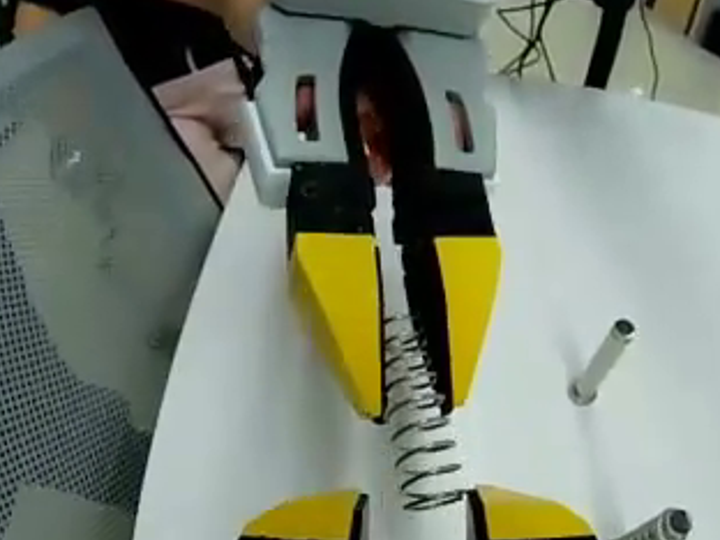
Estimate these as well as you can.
### Distance of pixel [192, 504] from the lens (mm)? Reply in plain English.
Looks like 195 mm.

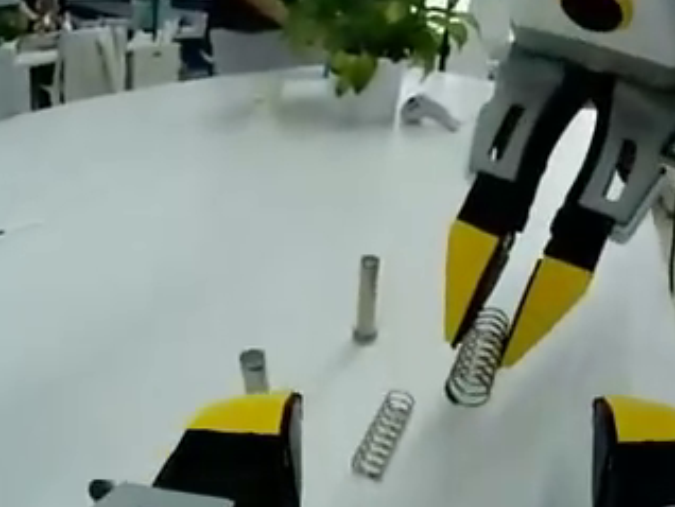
### Distance of pixel [192, 18] from the lens (mm)? Reply in plain English.
Looks like 4165 mm.

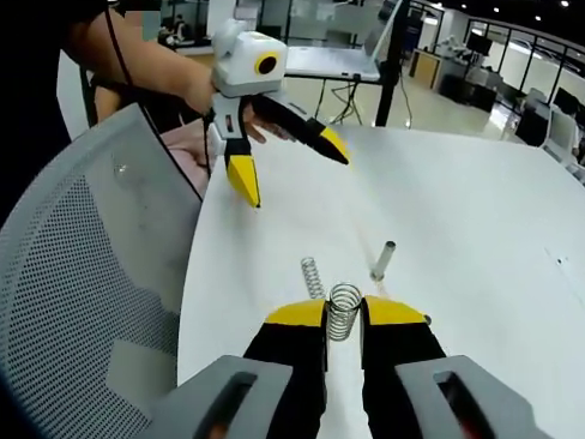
### Distance of pixel [482, 342] from the lens (mm)? Reply in plain English.
Looks like 203 mm.

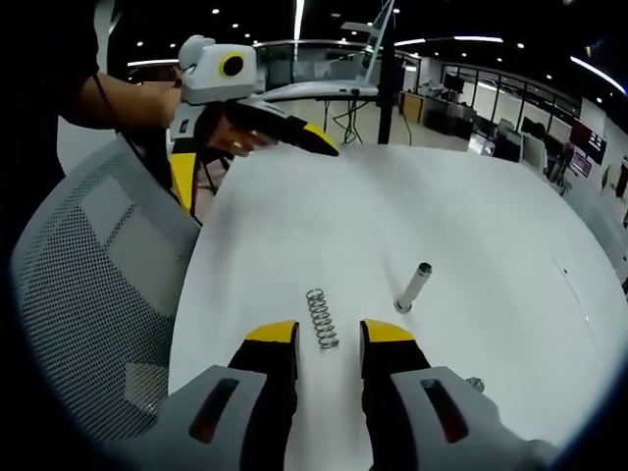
### Distance of pixel [445, 117] from the lens (mm)? Reply in plain English.
Looks like 3641 mm.

